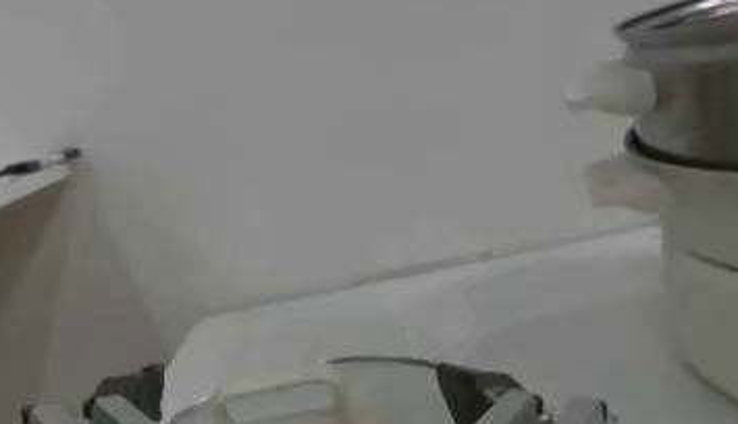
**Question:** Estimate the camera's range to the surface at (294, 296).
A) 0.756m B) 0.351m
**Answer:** A

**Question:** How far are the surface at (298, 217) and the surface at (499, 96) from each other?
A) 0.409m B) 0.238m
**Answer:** B

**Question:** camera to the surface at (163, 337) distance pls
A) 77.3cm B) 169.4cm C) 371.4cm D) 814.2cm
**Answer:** A

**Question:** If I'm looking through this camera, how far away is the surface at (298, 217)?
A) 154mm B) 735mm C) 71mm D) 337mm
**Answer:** B

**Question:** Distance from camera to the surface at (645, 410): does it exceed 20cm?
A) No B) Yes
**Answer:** B

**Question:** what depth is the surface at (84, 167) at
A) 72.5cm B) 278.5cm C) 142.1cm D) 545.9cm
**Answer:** A

